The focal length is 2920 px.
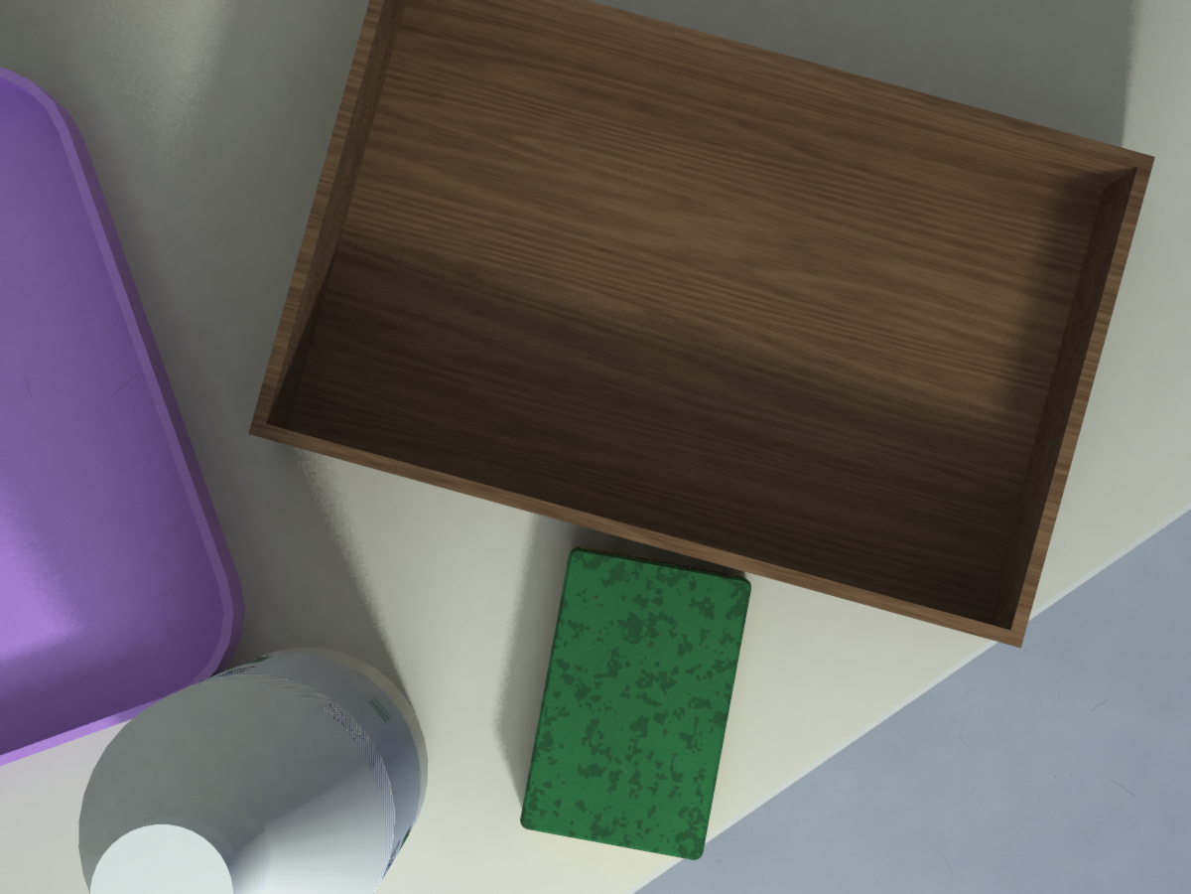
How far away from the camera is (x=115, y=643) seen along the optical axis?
2.985ft

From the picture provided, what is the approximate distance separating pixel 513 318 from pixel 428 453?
1.96 inches

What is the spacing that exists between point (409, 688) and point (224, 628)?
0.06 meters

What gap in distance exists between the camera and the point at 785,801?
152.0 cm

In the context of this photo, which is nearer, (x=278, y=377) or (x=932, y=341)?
(x=278, y=377)

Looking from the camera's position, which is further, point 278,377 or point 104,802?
point 278,377

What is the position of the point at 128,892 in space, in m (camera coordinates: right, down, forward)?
(-0.098, 0.093, 0.611)

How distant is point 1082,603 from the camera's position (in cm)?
152.2

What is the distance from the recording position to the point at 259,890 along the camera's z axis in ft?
2.17

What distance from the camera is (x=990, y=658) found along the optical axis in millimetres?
1522

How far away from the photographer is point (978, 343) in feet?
2.99

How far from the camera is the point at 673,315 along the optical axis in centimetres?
91.2

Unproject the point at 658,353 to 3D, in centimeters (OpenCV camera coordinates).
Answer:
(2.0, -2.9, 91.2)

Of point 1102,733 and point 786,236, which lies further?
point 1102,733

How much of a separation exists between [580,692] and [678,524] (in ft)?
0.21

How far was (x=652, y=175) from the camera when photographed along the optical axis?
913 millimetres

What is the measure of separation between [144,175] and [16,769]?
190mm
